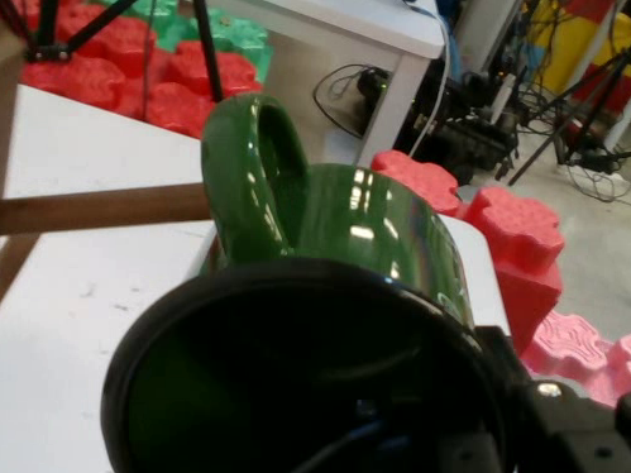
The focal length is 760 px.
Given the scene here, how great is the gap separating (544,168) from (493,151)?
47.9 cm

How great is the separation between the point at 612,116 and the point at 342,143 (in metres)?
1.383

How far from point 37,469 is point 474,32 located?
197.2 centimetres

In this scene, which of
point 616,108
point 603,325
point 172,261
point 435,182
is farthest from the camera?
point 616,108

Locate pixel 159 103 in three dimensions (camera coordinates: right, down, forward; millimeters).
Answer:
(-199, -171, 985)

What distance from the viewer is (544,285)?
0.976 metres

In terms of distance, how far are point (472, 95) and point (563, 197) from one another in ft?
1.610

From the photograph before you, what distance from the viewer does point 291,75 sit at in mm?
2523

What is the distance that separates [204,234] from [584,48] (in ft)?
9.235

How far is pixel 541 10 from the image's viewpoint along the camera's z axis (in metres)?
2.709

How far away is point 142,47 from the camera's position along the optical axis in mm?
1071

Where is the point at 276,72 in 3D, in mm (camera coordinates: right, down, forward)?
(-128, -537, 2507)

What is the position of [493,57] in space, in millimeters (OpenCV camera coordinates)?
(516, -519, 2212)

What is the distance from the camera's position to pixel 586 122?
8.217 ft

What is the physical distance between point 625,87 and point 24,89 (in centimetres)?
272.8

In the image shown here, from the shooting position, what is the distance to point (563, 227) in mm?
2235

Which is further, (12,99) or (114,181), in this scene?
(114,181)

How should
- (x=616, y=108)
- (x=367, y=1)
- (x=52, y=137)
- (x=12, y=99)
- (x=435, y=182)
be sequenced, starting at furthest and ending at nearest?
(x=616, y=108) > (x=367, y=1) > (x=435, y=182) > (x=52, y=137) > (x=12, y=99)

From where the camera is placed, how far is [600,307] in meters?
1.925

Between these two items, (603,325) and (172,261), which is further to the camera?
(603,325)

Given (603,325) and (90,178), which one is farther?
(603,325)

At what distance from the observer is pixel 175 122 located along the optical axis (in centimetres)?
95.7

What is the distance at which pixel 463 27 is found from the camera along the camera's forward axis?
86.53 inches
